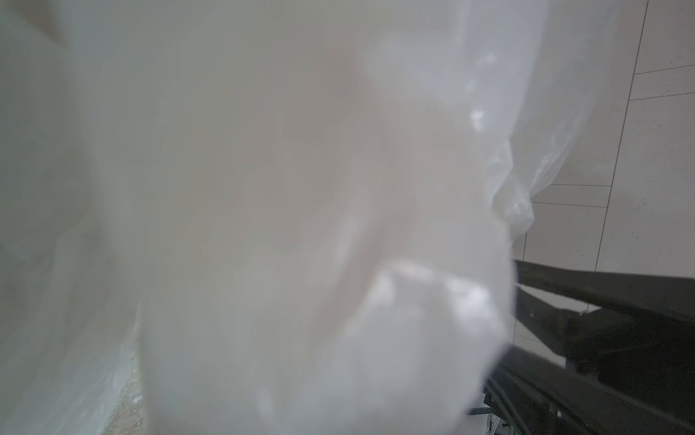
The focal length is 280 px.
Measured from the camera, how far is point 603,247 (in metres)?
0.545

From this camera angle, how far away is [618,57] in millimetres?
476

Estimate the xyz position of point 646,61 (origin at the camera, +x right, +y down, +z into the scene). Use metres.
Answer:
(0.484, -0.236, 0.458)

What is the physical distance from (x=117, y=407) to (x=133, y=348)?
0.090ft

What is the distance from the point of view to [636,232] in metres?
0.510

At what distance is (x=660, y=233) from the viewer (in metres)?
0.489

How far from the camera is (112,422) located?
13.8 centimetres

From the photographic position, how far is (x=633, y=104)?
478 mm

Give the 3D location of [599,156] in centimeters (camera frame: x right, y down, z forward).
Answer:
(46.7, -10.5, 52.0)

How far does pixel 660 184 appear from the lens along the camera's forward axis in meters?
0.478

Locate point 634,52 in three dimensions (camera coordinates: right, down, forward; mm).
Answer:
(470, -253, 464)

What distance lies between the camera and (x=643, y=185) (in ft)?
1.612

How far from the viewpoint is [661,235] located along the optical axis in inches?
19.24
